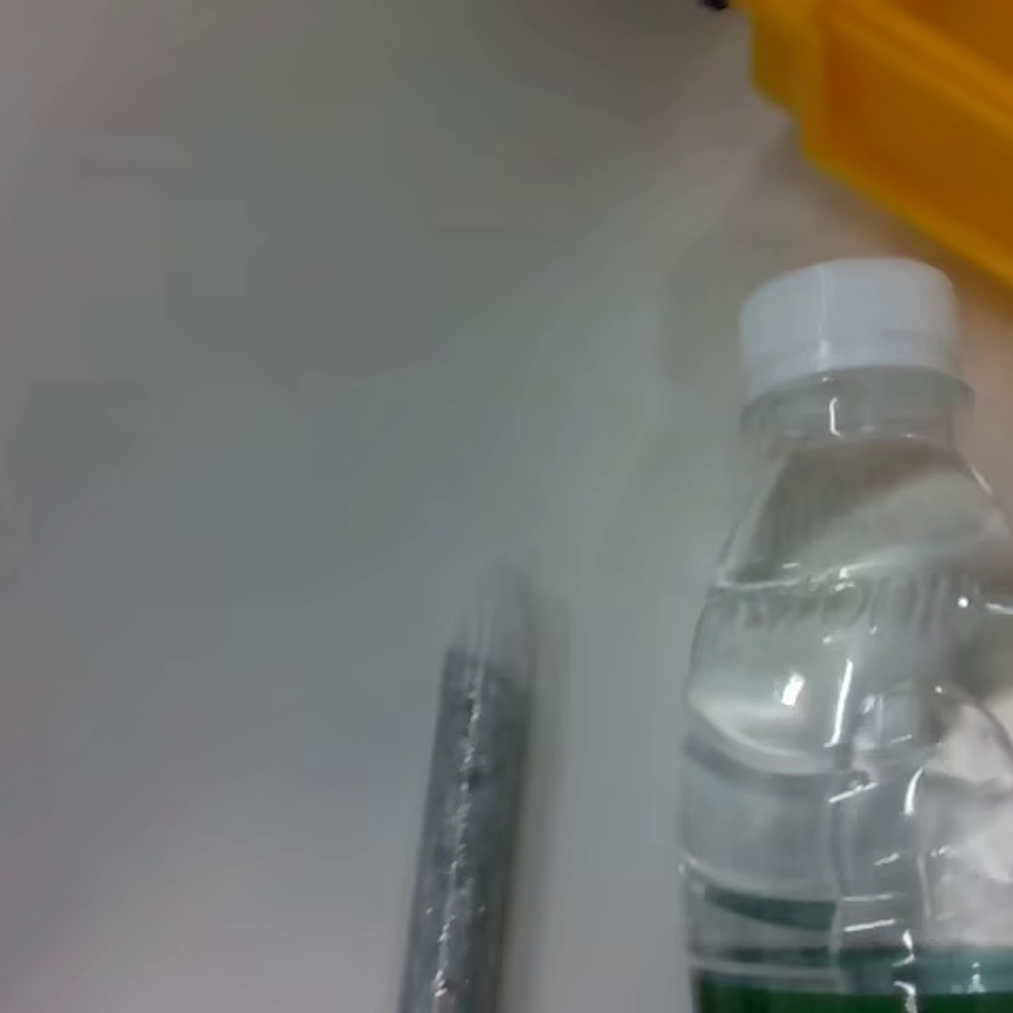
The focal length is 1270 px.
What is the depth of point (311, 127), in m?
0.247
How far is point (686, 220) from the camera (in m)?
0.233
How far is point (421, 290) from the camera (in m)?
0.236
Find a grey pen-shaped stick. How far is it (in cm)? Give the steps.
Pixel: (469, 803)
Opposite edges: (429, 784), (523, 795)
Span in pixels = sqrt((523 - 429)^2 + (795 - 784)^2) = 95 px
Physical span: about 1.6 cm
Depth = focal length * physical span / span in pixels = 1270 * 1.6 / 95 = 21.4 cm
